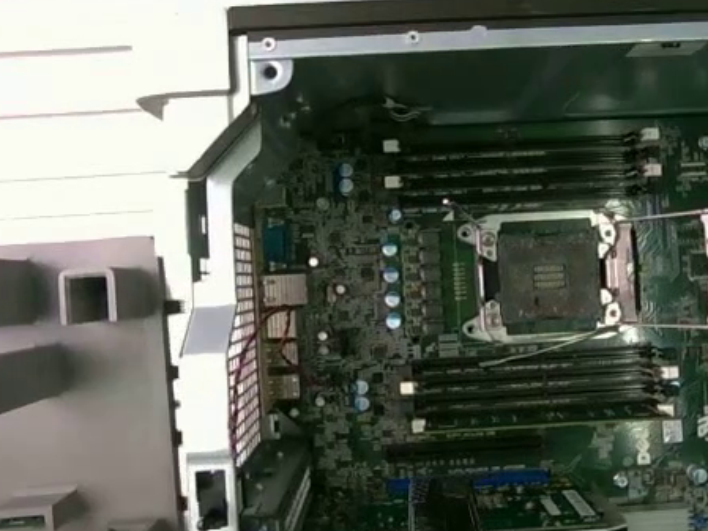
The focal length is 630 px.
depth reading for the socket located at <551, 278>: 35.5 cm
distance between the surface at <122, 418> and the fixture located at <44, 396>: 4.4 cm
the fixture located at <44, 396> distance to camera: 37.3 cm
